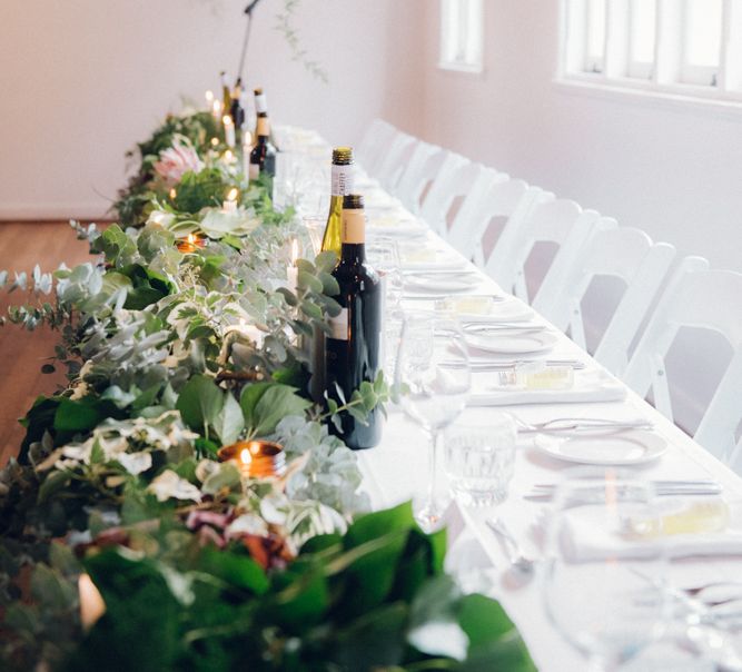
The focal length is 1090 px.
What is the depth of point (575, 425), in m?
1.719
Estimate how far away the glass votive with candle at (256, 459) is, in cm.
115.3
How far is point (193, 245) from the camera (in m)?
2.244
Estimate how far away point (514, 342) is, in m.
2.203
